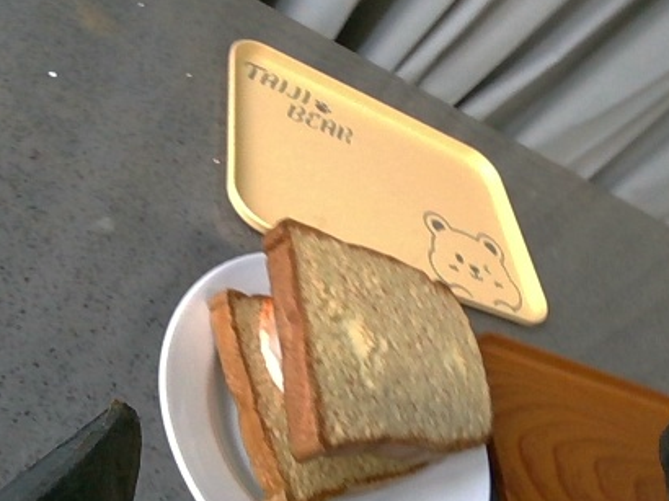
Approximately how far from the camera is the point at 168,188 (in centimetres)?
41.1

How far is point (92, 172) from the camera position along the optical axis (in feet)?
1.256

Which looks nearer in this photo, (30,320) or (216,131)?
(30,320)

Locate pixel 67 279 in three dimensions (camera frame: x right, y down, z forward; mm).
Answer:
(-134, 15, 327)

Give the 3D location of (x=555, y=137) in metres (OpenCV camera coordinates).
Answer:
(0.265, -0.134, 0.785)

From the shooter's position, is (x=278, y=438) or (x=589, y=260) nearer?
(x=278, y=438)

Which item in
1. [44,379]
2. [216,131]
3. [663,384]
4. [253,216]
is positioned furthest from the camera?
[663,384]

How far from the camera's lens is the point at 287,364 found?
0.934 feet

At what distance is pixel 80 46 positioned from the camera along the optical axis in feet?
1.483

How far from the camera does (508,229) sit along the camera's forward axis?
61.8 centimetres

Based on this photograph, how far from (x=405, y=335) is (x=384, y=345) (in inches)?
0.78

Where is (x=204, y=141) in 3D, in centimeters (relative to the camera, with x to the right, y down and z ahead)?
(-9.1, -7.6, 46.0)

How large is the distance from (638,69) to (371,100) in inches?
12.35

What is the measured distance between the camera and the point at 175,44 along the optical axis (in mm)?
519

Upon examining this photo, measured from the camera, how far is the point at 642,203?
885mm

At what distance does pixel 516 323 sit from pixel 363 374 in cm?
26.9

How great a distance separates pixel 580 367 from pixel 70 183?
0.402m

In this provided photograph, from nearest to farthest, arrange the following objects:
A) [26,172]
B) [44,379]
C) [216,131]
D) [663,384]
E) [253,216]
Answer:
[44,379]
[26,172]
[253,216]
[216,131]
[663,384]

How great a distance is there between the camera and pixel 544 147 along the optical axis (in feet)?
2.621

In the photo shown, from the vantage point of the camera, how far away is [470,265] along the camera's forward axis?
0.550 meters

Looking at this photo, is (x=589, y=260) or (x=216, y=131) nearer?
(x=216, y=131)

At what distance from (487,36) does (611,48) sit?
144 millimetres

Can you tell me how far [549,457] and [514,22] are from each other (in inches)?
17.24
